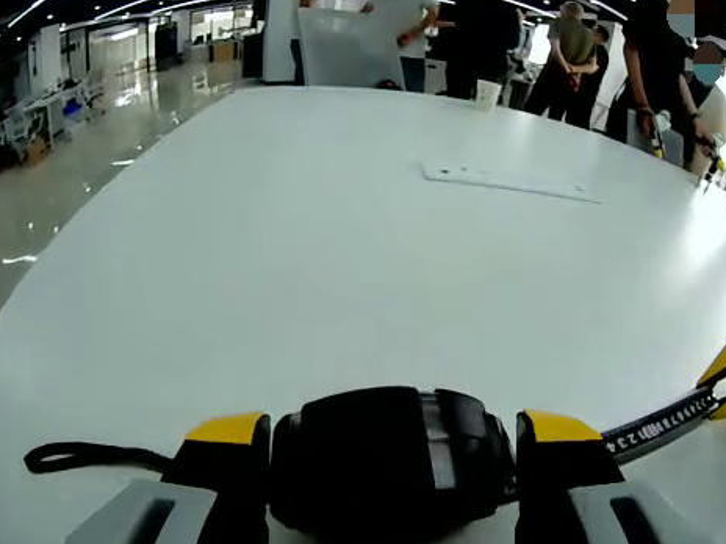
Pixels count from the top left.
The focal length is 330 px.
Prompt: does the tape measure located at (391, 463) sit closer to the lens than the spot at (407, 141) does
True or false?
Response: True.

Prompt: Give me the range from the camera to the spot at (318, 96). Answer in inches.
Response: 30.5 in.

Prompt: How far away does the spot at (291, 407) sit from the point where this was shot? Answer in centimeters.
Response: 17.5 cm.

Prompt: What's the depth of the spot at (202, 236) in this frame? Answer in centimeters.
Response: 28.9 cm.

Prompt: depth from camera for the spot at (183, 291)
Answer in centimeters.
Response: 23.7 cm.

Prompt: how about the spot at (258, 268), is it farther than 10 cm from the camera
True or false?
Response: True.

